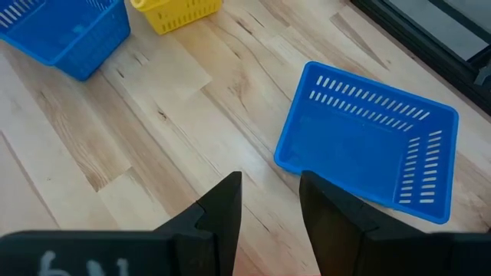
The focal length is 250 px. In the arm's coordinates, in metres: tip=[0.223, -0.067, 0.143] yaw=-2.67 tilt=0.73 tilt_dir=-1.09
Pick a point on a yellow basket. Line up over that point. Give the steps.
Yellow basket: at (169, 14)
Spot straight below the gripper: (258, 213)
Offset right in the picture ≈ -0.100 m
Offset up in the picture ≈ 0.217 m
Picture right, in the arm's axes = (cos(yaw), sin(yaw)) = (cos(-2.67), sin(-2.67)) = (-0.891, -0.454)
Picture up, in the arm's axes = (-sin(yaw), cos(yaw)) = (0.454, -0.891)
Move = offset right × picture right + offset up × picture up = -0.100 × (-0.891, -0.454) + 0.217 × (0.454, -0.891) = (0.188, -0.148) m
Target = tip + move = (0.223, -0.067) + (0.188, -0.148) = (0.411, -0.215) m
Length of the move = √(0.188² + (-0.148)²) = 0.239 m
Lined up before the move (within 0.02 m)? 0.239 ≥ 0.02, so no
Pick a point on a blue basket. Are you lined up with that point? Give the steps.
Blue basket: at (69, 31)
Spot straight below the gripper: (258, 213)
Offset right in the picture ≈ -0.240 m
Offset up in the picture ≈ 0.222 m
Picture right, in the arm's axes = (cos(yaw), sin(yaw)) = (cos(-2.67), sin(-2.67)) = (-0.891, -0.454)
Picture up, in the arm's axes = (-sin(yaw), cos(yaw)) = (0.454, -0.891)
Move = offset right × picture right + offset up × picture up = -0.240 × (-0.891, -0.454) + 0.222 × (0.454, -0.891) = (0.315, -0.089) m
Target = tip + move = (0.223, -0.067) + (0.315, -0.089) = (0.538, -0.156) m
Length of the move = √(0.315² + (-0.089)²) = 0.327 m
Lined up (within 0.02 m)? 0.327 ≥ 0.02, so no
